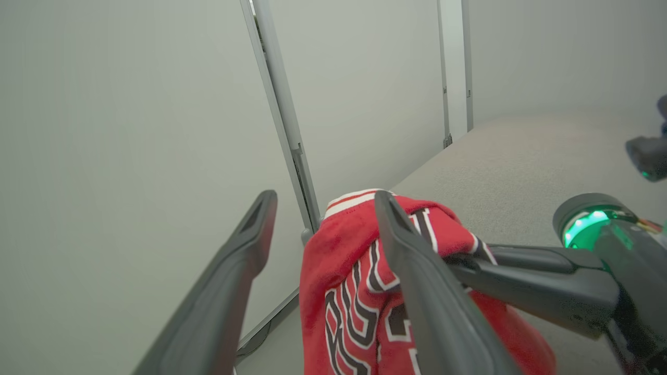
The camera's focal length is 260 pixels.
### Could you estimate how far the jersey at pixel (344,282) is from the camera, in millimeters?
151 mm

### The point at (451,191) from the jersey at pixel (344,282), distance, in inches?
18.5 in

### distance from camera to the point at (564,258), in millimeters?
120 mm

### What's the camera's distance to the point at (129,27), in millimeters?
444 mm

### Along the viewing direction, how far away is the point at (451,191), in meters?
0.549 m

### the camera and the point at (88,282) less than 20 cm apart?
no

